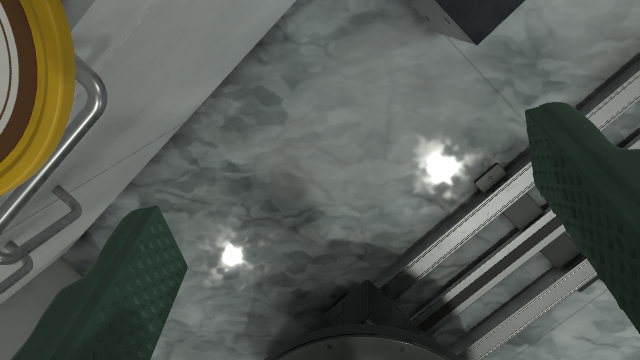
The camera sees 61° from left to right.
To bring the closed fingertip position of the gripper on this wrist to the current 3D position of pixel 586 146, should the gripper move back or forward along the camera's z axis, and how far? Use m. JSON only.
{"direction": "back", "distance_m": 0.038}

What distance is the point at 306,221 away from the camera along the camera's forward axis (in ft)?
3.673

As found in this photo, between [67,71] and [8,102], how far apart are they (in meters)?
0.024

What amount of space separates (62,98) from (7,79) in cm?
2.0

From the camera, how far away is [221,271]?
3.838ft

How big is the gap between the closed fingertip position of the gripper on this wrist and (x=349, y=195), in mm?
951

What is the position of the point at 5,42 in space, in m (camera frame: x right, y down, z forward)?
(-0.105, -0.046, 0.181)

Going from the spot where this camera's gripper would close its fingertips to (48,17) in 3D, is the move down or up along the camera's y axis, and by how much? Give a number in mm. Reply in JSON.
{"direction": "up", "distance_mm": 56}

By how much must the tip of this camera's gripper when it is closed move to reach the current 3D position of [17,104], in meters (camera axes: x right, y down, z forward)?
(-0.110, -0.030, 0.041)

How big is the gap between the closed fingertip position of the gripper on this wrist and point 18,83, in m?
0.121

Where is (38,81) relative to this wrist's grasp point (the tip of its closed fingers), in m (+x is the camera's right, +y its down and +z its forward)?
(-0.102, -0.037, 0.038)

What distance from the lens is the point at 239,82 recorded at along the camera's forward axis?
104.5 cm

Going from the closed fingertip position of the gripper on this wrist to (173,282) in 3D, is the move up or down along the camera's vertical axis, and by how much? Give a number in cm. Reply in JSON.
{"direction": "down", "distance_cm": 2.4}

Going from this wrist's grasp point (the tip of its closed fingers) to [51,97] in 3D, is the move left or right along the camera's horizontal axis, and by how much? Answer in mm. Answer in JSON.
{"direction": "left", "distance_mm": 97}

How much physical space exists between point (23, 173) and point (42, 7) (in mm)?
59

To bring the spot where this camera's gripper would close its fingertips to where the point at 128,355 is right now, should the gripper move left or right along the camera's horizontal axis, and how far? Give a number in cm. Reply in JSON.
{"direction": "left", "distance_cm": 4.7}

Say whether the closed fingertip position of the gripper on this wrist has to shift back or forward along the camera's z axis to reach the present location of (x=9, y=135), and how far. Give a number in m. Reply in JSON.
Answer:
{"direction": "forward", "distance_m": 0.045}

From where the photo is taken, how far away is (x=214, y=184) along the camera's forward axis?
1.112m

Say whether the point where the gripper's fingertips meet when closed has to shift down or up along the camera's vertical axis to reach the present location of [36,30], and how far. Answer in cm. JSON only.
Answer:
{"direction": "up", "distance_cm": 5.3}

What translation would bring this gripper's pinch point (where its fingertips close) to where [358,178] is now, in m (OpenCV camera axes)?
(0.071, -0.007, 0.937)
